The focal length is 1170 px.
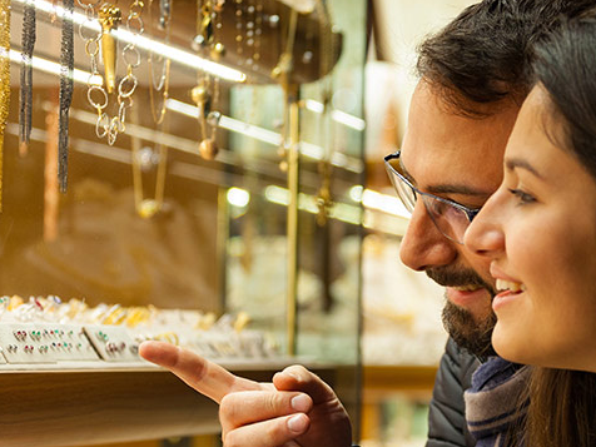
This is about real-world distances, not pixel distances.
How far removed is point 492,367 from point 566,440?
157mm

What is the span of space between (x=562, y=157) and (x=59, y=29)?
424mm

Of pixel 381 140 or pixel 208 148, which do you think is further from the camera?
pixel 381 140

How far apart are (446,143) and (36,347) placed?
0.42m

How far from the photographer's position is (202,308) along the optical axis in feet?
5.00

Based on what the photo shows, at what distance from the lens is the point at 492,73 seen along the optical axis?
1100 millimetres

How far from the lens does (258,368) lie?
1428mm

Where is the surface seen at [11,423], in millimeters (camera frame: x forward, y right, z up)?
(1022, -247, -174)

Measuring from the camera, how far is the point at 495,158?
110cm

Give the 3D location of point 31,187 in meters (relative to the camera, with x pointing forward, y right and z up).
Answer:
(1.06, -0.24, 0.03)

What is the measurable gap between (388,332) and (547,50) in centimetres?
164

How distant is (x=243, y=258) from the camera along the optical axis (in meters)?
1.63

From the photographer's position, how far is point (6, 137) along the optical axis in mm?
984

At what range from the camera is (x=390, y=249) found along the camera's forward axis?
240 cm

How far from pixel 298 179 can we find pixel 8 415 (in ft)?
2.26

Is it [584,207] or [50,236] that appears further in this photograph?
[50,236]

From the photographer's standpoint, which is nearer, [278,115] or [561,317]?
[561,317]

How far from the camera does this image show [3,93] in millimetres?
961

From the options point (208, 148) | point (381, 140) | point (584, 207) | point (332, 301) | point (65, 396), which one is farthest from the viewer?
point (381, 140)

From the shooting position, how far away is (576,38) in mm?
826

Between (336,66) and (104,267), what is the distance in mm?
520

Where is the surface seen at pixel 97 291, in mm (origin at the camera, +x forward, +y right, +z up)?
(1247, -212, -72)

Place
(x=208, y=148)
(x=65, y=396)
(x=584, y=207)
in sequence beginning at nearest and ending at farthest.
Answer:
(x=584, y=207)
(x=65, y=396)
(x=208, y=148)
